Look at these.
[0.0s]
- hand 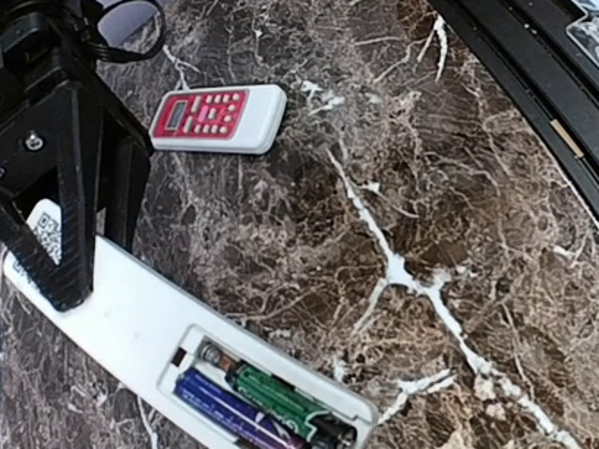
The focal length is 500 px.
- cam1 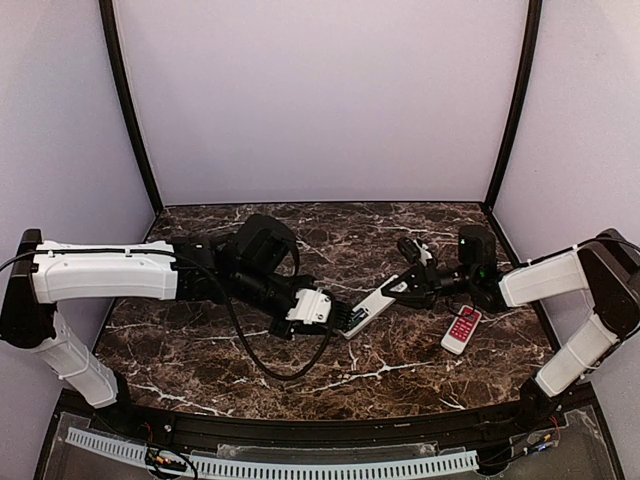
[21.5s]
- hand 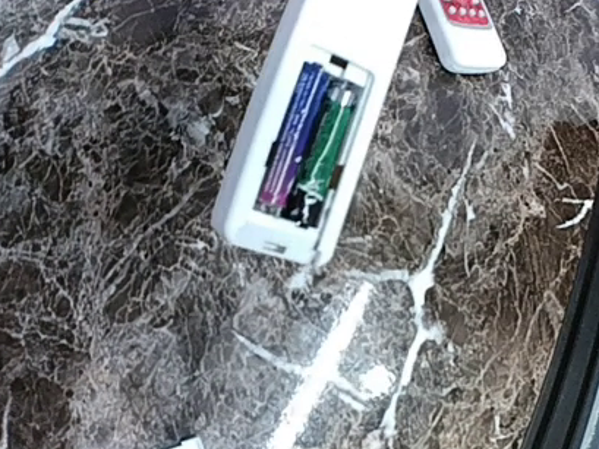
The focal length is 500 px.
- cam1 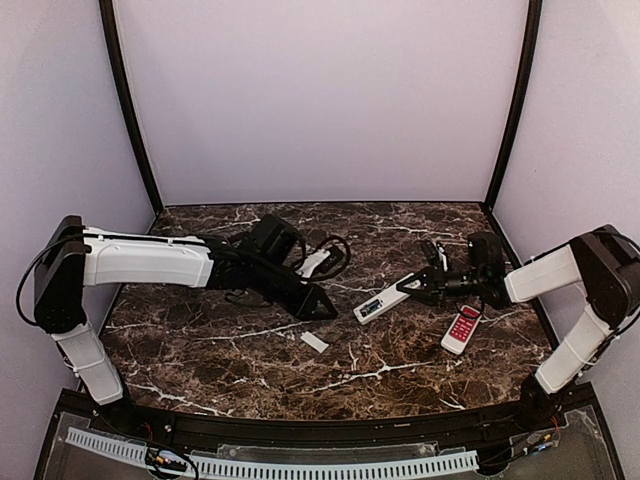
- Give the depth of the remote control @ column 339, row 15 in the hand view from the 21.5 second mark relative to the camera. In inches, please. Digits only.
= 5.5
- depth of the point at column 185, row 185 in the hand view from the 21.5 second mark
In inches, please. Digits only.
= 8.3
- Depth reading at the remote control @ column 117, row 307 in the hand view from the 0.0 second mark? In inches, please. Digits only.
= 6.1
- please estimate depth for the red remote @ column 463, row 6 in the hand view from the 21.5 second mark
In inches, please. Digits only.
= 11.6
